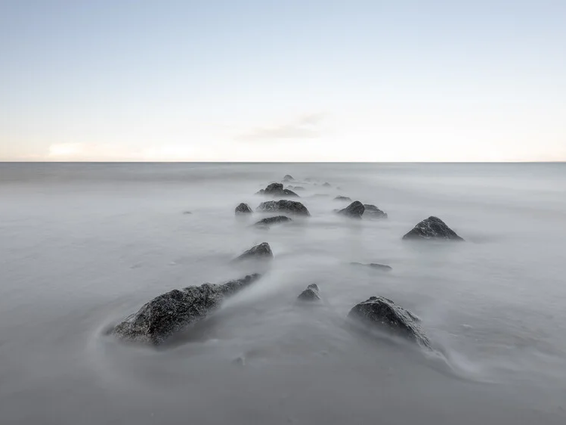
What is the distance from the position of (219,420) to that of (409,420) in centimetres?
156

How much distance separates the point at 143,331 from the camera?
13.2 feet

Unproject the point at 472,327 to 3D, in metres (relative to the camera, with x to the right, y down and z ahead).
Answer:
(2.41, 1.47, 4.37)

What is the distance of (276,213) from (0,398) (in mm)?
10468

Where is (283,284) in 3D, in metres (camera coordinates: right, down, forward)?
(0.01, 1.21, 5.86)

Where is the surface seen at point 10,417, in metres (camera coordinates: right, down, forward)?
(-2.18, 1.65, 2.95)

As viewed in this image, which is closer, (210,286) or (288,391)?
(288,391)

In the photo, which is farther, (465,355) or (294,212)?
(294,212)

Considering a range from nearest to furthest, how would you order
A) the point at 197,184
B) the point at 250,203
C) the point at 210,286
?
the point at 210,286, the point at 250,203, the point at 197,184

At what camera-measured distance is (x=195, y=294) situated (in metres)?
4.62

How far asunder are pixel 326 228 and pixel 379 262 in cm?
368

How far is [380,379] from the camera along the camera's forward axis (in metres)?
3.35

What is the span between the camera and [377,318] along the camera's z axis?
13.8ft

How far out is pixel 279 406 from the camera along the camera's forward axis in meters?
3.03

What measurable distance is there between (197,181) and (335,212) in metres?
28.1

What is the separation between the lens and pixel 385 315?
4.16m

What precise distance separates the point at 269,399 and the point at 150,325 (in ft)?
5.54

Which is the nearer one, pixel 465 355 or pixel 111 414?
pixel 111 414

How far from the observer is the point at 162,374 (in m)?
3.43

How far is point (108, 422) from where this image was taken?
2883 mm

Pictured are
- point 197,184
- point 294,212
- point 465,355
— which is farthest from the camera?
point 197,184

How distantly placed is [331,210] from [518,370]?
1135cm

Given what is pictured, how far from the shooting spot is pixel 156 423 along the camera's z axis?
2868 millimetres
